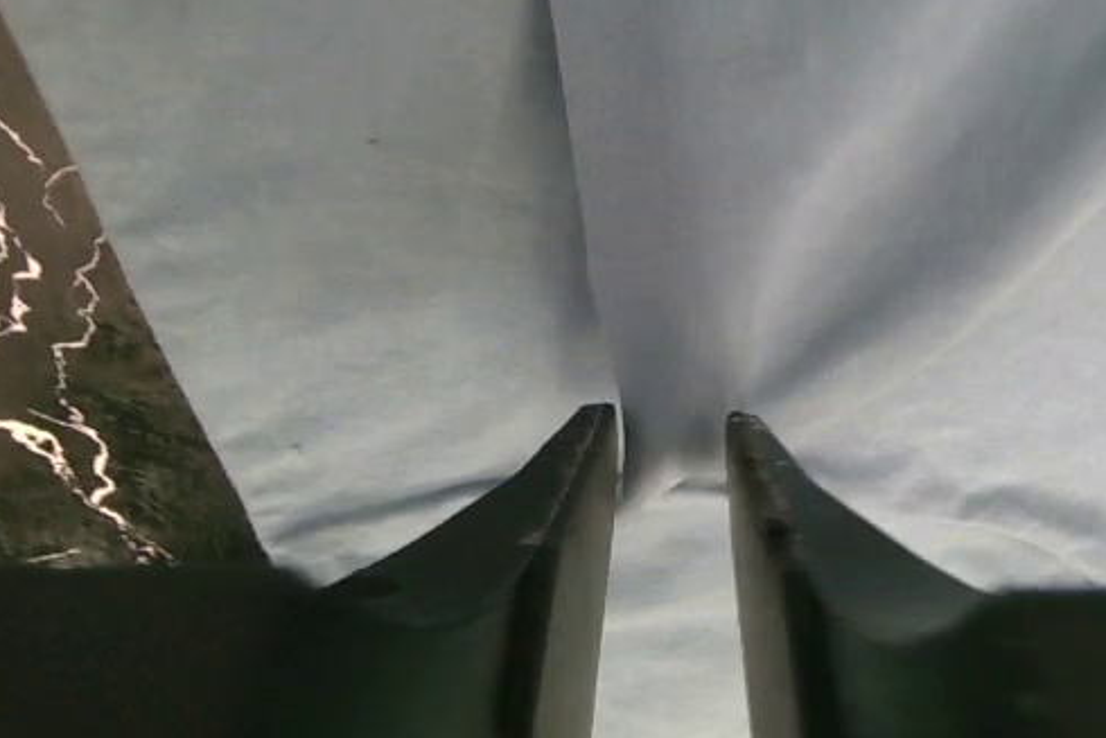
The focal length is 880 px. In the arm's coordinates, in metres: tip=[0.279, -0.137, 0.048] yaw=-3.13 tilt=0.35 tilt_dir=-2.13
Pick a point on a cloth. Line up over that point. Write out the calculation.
Cloth: pixel (951, 136)
Going straight down, the gripper lands at: (638, 320)
Offset right in the picture ≈ 0.059 m
Offset up in the picture ≈ 0.036 m
Picture right, in the arm's axes = (cos(yaw), sin(yaw)) = (cos(-3.13), sin(-3.13)) = (-1.000, -0.012)
Picture up, in the arm's axes = (-sin(yaw), cos(yaw)) = (0.012, -1.000)
Move = offset right * picture right + offset up * picture up = 0.059 * (-1.000, -0.012) + 0.036 * (0.012, -1.000) = (-0.059, -0.037) m
New position = tip + move = (0.279, -0.137) + (-0.059, -0.037) = (0.220, -0.174) m
Length of the move = sqrt((-0.059)^2 + (-0.037)^2) = 0.070 m
Lined up before moving (within 0.02 m)? 0.070 >= 0.02, so no
